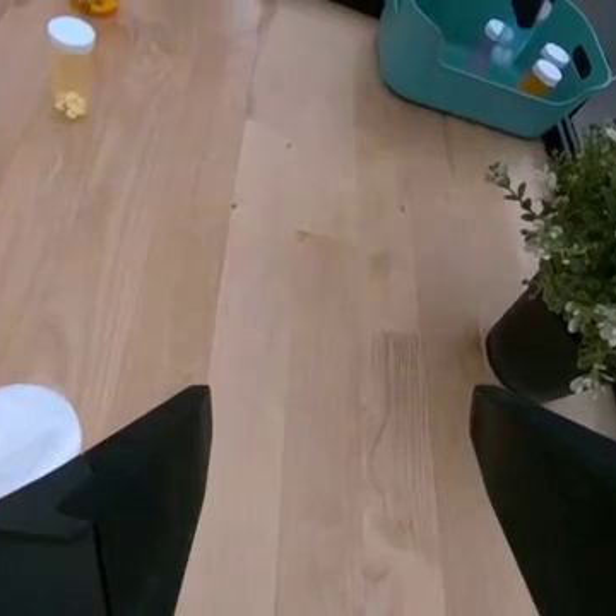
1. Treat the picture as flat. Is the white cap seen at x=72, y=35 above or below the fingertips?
above
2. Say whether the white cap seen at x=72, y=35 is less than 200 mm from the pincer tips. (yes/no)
no
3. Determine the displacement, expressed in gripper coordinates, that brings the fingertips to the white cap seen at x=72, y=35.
left 138 mm; up 95 mm; forward 268 mm
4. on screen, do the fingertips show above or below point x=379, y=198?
below
